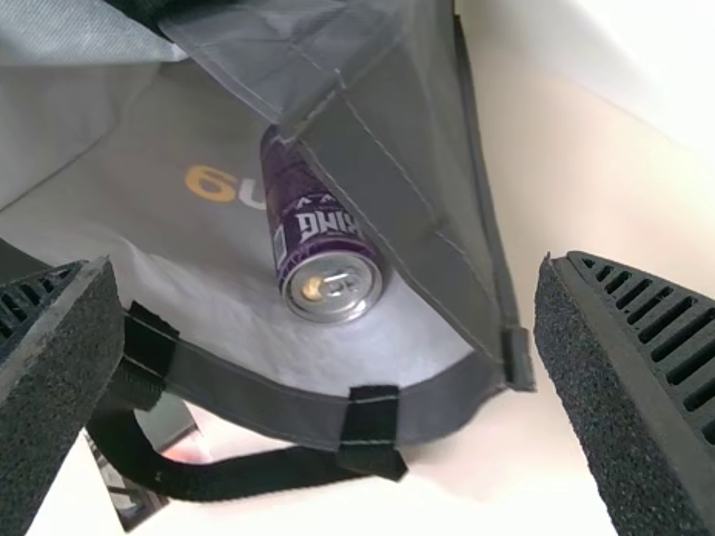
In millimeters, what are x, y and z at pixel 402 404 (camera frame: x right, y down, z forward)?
(22, 65, 293)

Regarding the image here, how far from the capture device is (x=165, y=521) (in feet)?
1.130

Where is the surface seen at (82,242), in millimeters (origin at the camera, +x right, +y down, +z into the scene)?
(-124, -12, 276)

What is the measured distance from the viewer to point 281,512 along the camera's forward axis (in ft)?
1.103

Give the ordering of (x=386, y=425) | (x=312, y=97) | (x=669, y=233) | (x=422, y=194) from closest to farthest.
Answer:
(x=312, y=97)
(x=422, y=194)
(x=386, y=425)
(x=669, y=233)

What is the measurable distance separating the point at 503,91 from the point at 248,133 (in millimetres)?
208

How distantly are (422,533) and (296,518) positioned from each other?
0.224ft

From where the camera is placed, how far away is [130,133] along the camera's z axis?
0.444 metres

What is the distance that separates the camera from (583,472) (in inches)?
12.52

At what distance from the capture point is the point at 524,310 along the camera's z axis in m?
0.375

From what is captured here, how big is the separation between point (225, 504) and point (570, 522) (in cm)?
18.4

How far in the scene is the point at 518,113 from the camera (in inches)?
18.39

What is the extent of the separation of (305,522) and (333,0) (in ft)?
0.854

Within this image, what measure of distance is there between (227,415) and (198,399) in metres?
0.015

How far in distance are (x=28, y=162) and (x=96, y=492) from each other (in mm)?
195

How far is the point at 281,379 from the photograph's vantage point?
305 mm

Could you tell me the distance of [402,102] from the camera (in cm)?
22.3

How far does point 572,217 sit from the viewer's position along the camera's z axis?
15.92 inches

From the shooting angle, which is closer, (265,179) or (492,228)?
(492,228)

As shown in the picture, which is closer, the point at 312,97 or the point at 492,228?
the point at 312,97

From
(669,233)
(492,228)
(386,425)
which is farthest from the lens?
(669,233)

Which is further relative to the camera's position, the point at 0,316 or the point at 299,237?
the point at 299,237

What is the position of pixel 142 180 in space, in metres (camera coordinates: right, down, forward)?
(-0.136, -0.055, 0.385)
